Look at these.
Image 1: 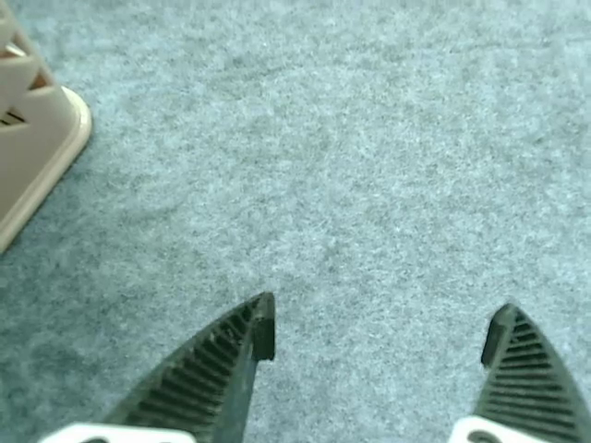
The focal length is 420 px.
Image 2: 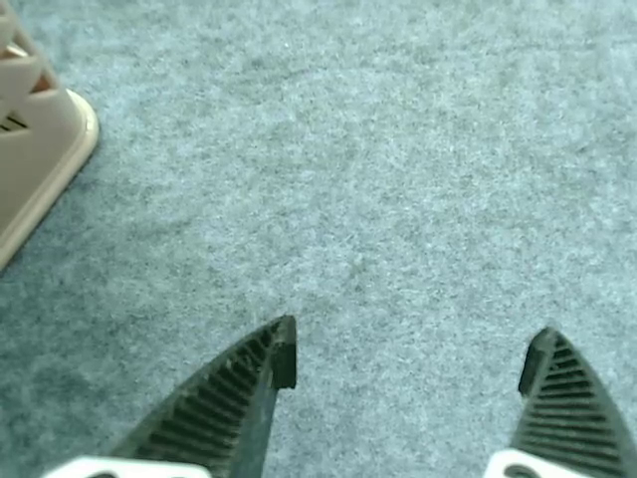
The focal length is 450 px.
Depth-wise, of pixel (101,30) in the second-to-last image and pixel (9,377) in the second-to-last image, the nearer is pixel (9,377) in the second-to-last image.
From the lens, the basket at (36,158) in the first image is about 15.6 cm away.
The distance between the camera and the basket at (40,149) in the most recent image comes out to 15.3 cm.
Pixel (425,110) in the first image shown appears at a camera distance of 19.5 cm.
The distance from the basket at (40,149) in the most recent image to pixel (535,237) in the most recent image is 18.6 cm.
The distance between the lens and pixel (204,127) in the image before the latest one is 18.2 cm.
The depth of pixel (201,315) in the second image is 16.0 cm.
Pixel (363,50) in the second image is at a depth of 20.1 cm.
